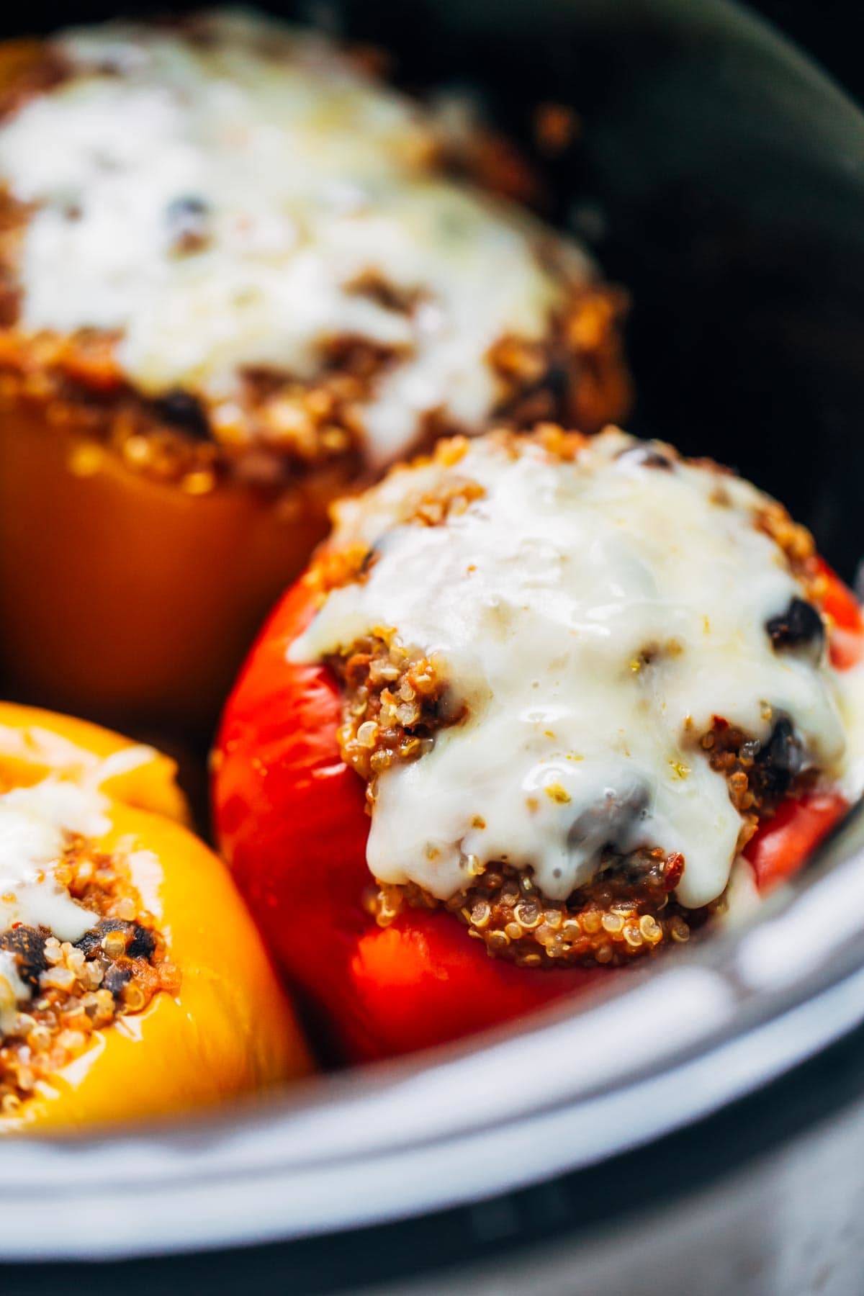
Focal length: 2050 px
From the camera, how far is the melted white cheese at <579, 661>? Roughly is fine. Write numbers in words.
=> twenty-seven centimetres
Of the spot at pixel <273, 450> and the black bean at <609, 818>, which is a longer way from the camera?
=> the spot at pixel <273, 450>
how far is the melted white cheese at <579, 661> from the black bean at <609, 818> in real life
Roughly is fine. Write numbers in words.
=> two centimetres
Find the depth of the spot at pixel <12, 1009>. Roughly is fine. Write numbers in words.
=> twenty-five centimetres
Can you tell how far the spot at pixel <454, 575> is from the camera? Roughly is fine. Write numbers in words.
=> twenty-eight centimetres
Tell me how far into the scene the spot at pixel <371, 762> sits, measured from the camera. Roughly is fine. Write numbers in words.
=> twenty-seven centimetres
